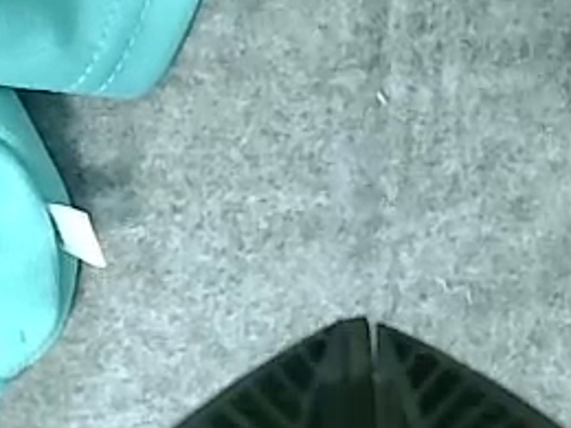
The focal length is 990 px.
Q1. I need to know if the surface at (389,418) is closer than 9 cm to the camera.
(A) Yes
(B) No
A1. (B)

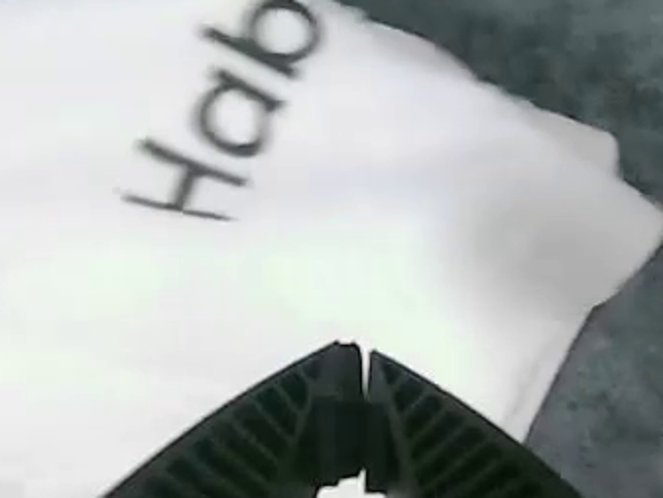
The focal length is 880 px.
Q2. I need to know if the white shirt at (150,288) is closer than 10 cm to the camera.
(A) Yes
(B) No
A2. (B)

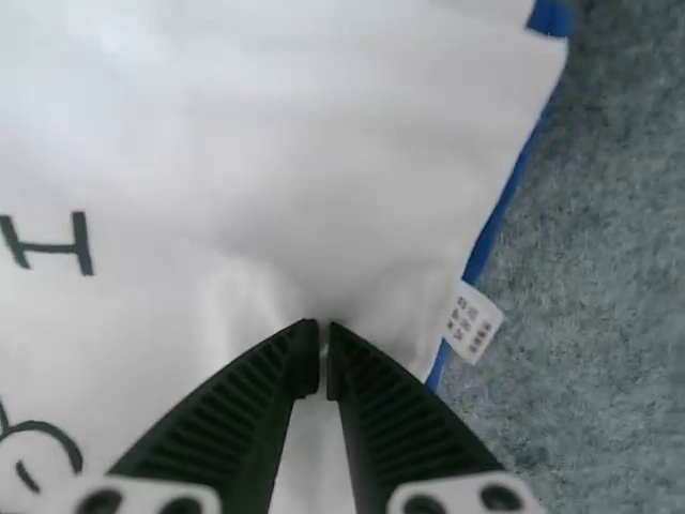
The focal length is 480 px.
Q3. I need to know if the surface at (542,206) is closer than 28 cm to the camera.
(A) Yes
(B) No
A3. (A)

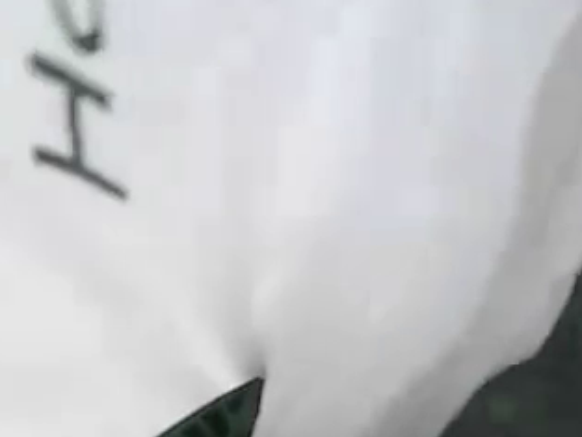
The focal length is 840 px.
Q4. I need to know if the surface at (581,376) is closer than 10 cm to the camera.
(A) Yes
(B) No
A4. (B)

